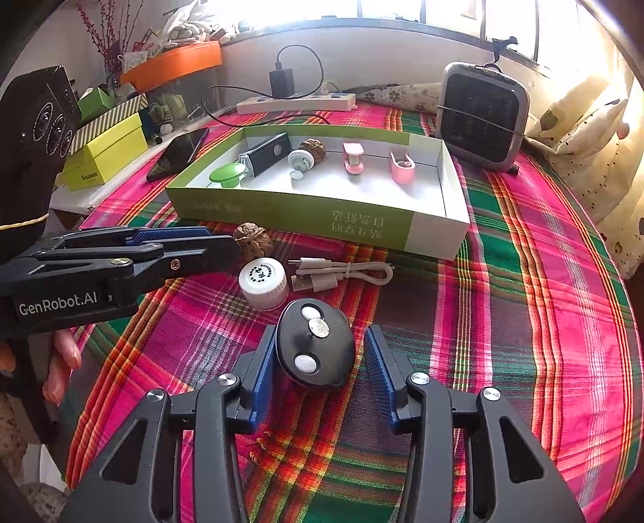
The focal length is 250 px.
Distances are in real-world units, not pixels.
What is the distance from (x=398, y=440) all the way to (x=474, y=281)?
112mm

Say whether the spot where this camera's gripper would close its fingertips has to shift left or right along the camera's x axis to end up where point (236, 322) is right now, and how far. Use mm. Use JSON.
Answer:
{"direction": "left", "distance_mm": 50}

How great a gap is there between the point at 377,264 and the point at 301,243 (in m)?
0.057

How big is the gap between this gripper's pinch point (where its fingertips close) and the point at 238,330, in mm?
48

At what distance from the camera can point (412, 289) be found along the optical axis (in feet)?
0.475

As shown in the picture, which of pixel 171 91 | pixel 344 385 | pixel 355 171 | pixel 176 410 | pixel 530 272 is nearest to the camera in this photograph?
pixel 176 410

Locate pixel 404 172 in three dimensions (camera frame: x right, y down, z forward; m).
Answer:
(0.078, -0.090, 0.206)

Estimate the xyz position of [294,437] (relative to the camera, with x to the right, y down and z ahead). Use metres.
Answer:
(-0.012, 0.078, 0.096)

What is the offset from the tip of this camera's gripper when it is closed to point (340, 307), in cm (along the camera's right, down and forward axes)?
(1.1, -1.5, 1.2)

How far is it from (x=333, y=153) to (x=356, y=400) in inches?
9.83

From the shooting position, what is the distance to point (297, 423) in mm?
100

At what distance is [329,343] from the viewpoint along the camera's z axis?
0.108m

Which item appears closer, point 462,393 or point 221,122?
point 462,393

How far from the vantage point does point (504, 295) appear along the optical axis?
0.444ft

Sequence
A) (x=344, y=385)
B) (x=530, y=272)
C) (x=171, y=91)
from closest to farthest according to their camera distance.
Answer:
(x=344, y=385)
(x=530, y=272)
(x=171, y=91)

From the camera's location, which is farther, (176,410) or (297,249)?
(297,249)

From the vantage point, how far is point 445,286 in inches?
5.66

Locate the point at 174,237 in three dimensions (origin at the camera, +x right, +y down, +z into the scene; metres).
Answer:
(-0.092, -0.021, 0.136)

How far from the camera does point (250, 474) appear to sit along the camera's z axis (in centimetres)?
8.3

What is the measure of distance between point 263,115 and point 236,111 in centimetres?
13.4

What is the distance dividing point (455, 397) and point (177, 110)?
0.686 m

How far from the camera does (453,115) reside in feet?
0.750

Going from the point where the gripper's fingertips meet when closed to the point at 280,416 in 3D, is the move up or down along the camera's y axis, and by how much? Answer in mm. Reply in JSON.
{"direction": "down", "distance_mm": 34}

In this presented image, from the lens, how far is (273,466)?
0.086m

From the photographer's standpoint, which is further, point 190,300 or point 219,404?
point 190,300

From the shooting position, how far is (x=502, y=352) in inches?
4.39

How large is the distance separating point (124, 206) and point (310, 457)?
13.71 inches
